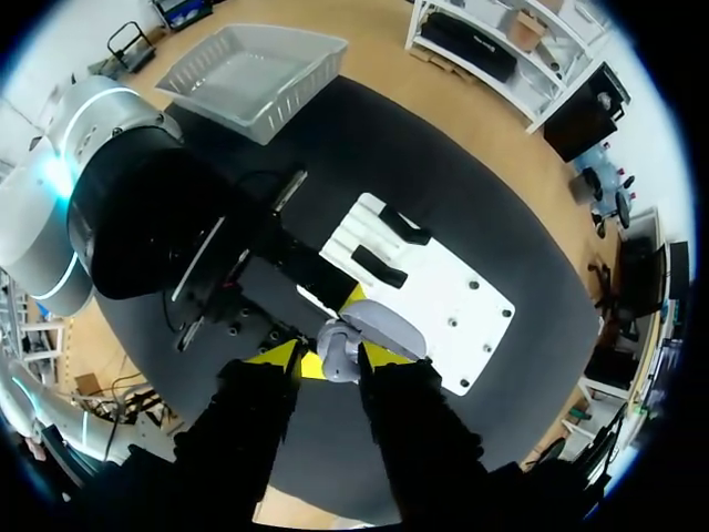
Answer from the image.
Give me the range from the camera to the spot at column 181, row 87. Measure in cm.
I'd say 32.7 centimeters.
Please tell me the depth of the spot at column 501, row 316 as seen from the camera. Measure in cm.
That's 28.5 centimeters.
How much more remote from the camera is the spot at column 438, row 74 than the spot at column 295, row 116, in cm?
Just about 88.0 centimeters.
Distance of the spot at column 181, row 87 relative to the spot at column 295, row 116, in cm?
About 32.2 centimeters apart.
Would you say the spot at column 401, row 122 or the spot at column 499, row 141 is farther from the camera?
My answer is the spot at column 499, row 141.
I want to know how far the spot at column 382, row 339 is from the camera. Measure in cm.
It's roughly 11.0 centimeters from the lens.
